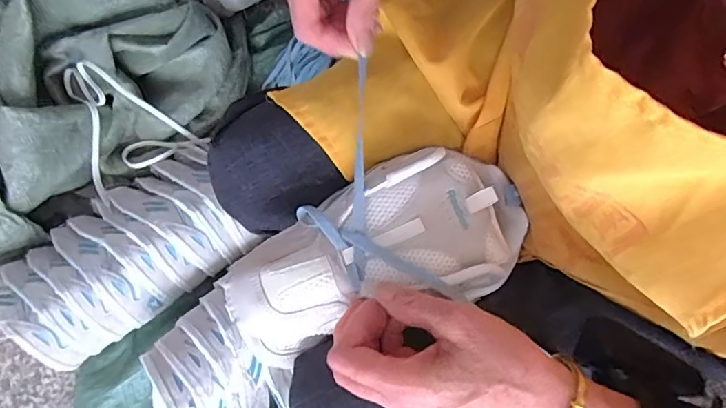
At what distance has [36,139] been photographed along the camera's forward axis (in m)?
0.69

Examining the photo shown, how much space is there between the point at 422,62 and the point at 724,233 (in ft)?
0.77

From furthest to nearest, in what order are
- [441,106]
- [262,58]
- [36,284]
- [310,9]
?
[262,58] → [36,284] → [441,106] → [310,9]

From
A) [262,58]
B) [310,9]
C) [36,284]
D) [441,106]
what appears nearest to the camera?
[310,9]

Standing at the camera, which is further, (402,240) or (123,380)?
(123,380)

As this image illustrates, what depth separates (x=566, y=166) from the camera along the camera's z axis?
0.828ft

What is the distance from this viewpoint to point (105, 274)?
66.0cm

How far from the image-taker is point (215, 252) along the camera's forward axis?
0.70m

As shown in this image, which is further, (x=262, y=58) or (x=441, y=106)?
(x=262, y=58)

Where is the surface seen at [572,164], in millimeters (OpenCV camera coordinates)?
(106, -20, 246)

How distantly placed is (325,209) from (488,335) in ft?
0.54

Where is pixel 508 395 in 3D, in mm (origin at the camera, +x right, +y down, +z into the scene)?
(77, 102, 257)

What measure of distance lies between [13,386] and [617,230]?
88.9cm

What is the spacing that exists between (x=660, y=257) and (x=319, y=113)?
0.803ft

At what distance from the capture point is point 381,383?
0.28m

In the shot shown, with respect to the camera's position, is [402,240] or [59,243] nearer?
[402,240]

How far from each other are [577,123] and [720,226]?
7.4 centimetres

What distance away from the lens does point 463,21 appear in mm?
407

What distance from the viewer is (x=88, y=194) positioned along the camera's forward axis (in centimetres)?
81.3

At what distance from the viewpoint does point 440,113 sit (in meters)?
0.38

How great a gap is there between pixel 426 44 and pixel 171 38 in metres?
0.50

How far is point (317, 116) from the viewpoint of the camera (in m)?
0.37

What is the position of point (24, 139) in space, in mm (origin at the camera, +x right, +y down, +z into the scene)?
(-469, -89, 673)
